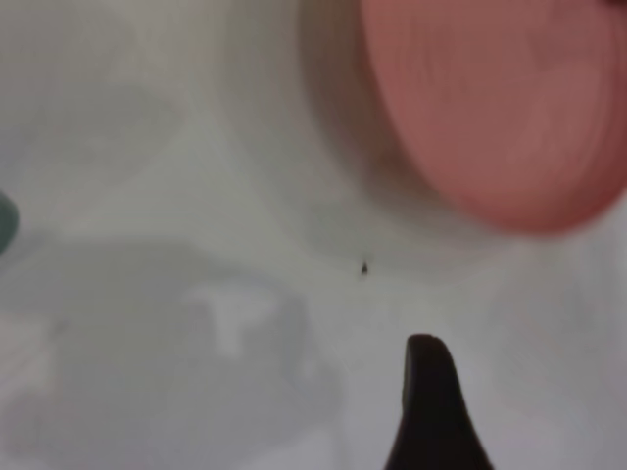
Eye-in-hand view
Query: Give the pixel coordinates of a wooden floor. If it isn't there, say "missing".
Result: missing
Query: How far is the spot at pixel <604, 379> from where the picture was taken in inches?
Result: I'd estimate 13.9 in.
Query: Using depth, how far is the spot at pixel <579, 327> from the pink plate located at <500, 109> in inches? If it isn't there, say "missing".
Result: About 5.3 in.
